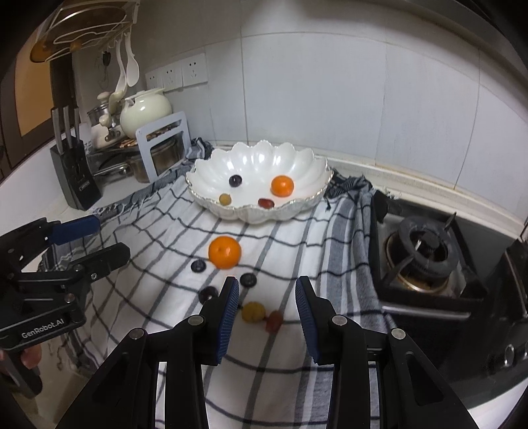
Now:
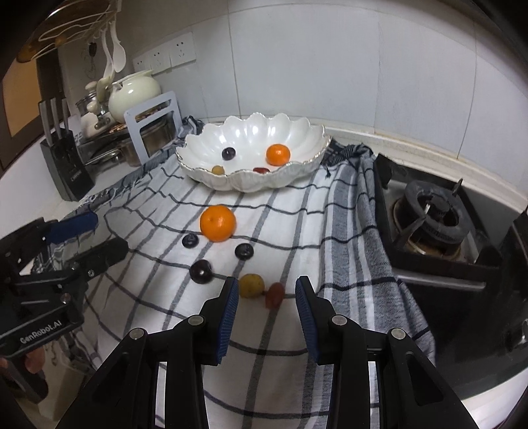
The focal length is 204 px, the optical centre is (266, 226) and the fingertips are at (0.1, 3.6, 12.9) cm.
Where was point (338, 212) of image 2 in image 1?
[335, 247]
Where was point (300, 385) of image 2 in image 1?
[293, 399]
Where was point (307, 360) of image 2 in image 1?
[300, 377]
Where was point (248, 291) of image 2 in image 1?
[251, 317]
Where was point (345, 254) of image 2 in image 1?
[339, 286]
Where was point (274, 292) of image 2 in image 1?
[273, 319]
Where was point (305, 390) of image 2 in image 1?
[297, 402]
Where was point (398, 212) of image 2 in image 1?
[391, 247]
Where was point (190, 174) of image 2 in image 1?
[199, 200]
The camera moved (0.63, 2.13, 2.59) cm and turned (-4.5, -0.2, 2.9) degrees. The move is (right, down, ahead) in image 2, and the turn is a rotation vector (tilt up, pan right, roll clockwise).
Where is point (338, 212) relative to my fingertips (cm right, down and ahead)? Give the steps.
Match in image 1: (335, 247)
Lens distortion: too large to triangulate
Estimated depth ≈ 26.1 cm
Right of the camera ≈ 9.5 cm
Down from the camera ≈ -1.9 cm
From the fingertips = (right, down, depth) - fingertips = (9.5, -1.9, 26.1) - (0.1, 3.6, 12.9) = (9.4, -5.5, 13.2) cm
Between the fingers? no
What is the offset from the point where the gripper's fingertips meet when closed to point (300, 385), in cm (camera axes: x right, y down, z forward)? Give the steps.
Match in image 1: (293, 399)
Lens distortion: too large to triangulate
Estimated depth ≈ 12.9 cm
Right of the camera ≈ 2.7 cm
Down from the camera ≈ 13.1 cm
From the fingertips = (right, down, depth) - fingertips = (2.7, 13.1, 12.9) - (0.1, 3.6, 12.9) = (2.6, 9.5, 0.0) cm
Between the fingers? no
